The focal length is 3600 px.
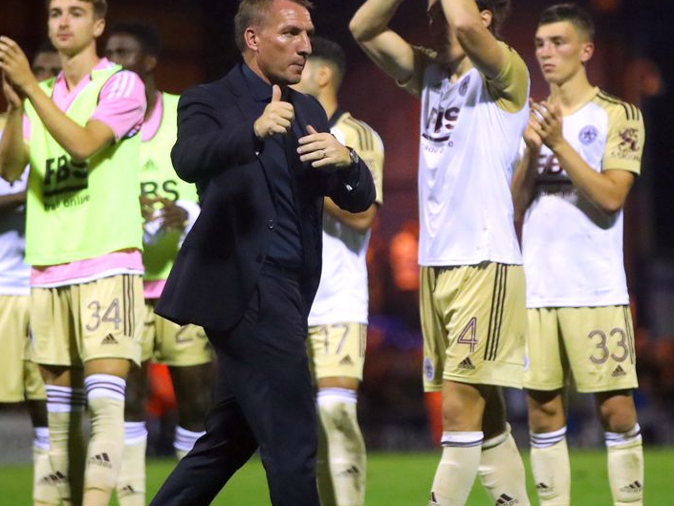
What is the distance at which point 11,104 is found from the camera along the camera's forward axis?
16239 mm

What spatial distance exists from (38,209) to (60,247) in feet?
1.03

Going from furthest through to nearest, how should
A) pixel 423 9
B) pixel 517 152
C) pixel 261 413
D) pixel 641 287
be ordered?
pixel 641 287
pixel 423 9
pixel 517 152
pixel 261 413

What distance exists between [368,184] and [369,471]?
26.5m

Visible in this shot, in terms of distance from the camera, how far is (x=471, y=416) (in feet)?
48.3

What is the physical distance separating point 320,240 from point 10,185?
546 centimetres

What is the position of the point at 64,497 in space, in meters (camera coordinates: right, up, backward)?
(-1.30, -1.17, -17.12)

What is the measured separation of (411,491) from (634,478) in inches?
596

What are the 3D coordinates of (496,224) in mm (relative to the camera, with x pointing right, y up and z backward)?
(656, 118, -14834)

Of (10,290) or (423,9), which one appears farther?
(423,9)

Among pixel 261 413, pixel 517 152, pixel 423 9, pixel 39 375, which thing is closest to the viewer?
pixel 261 413

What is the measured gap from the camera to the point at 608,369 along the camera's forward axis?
16.5 metres

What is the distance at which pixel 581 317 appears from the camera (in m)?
16.6

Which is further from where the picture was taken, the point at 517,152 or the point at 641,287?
the point at 641,287

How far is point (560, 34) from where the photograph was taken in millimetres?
16912

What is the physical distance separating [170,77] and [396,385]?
20.6ft

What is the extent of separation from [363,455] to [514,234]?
11.7 feet

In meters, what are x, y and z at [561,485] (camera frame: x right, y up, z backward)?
(1.03, -1.06, -16.52)

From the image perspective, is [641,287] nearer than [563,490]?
No

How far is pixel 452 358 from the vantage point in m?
14.7

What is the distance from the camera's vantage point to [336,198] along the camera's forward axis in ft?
43.5

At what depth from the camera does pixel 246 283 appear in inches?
501

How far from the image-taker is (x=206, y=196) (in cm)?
1295
